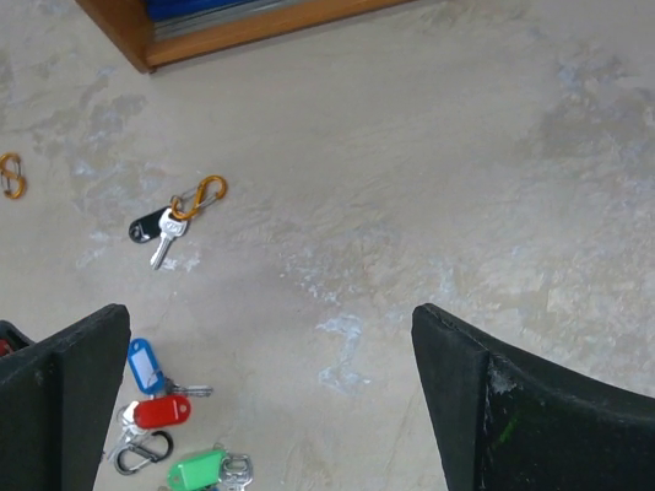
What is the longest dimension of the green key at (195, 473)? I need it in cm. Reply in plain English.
My estimate is 4.4 centimetres.
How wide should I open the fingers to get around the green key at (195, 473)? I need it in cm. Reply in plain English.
Maybe 2.2 centimetres.
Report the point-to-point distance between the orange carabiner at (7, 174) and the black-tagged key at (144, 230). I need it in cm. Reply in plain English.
Just about 17.1 centimetres.
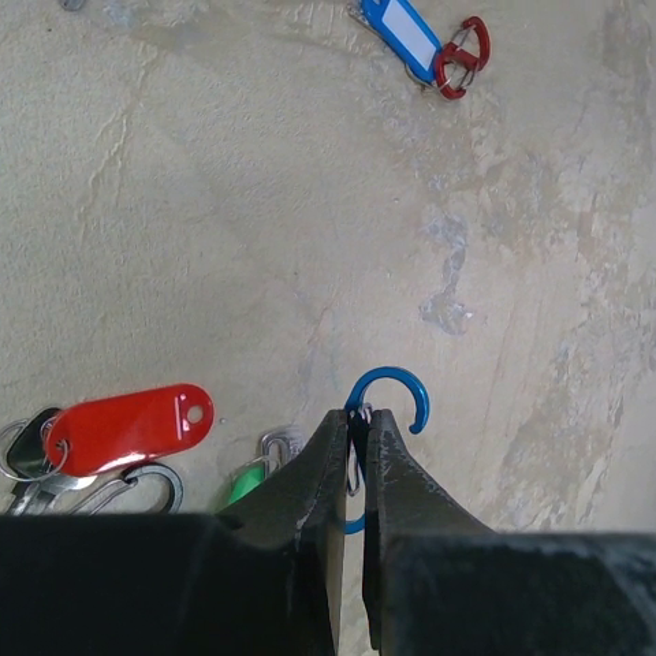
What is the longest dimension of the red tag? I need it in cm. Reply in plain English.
My estimate is 4.8 centimetres.
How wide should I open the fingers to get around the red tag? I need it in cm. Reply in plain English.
Maybe 2.1 centimetres.
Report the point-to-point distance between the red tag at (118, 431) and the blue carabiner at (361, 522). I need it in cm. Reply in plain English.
Just about 11.4 centimetres.
